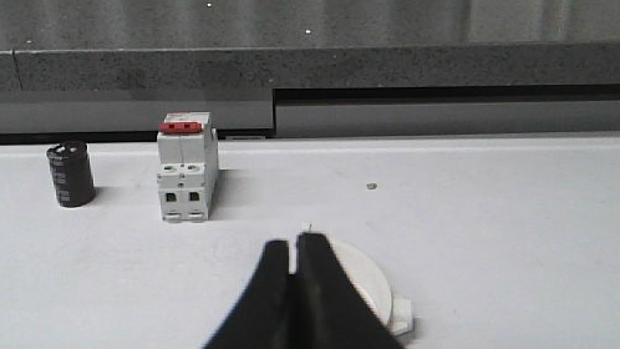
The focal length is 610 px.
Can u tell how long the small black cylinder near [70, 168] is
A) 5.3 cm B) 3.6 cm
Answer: A)
